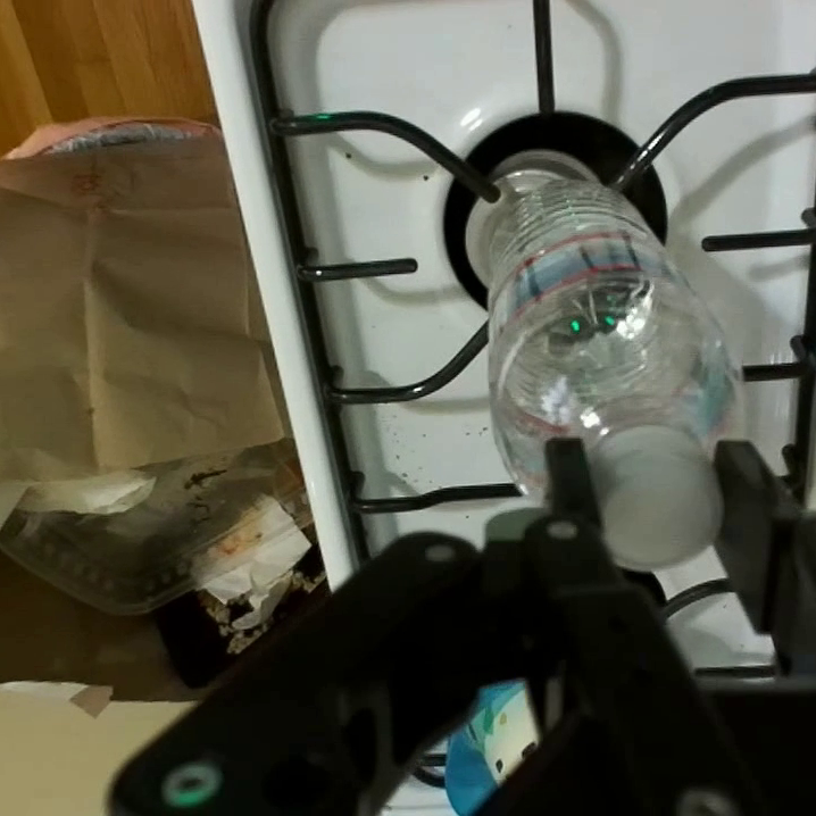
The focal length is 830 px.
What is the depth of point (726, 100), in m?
0.318
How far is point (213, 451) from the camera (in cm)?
51.2
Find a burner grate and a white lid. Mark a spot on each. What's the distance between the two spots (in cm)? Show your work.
Burner grate: at (289, 124), depth: about 32.7 cm
White lid: at (652, 473), depth: about 15.9 cm
Difference across the image: about 16.7 cm
Depth difference = 32.7 - 15.9 = 16.8 cm
Distance = sqrt(difference across the image^2 + depth difference^2) = sqrt(16.7^2 + 16.8^2) = 23.7 cm
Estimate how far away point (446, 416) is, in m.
0.426
